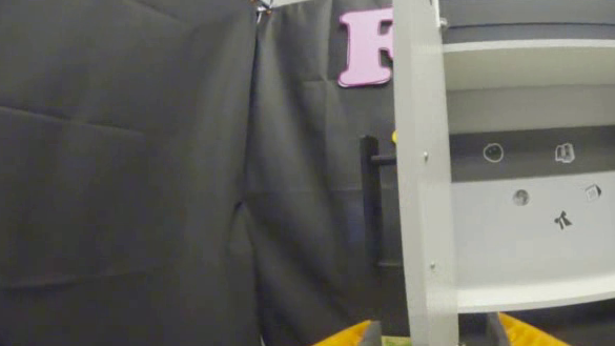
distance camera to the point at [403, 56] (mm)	237
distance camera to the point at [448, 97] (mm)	686
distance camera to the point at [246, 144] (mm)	1192
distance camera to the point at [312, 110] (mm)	1096
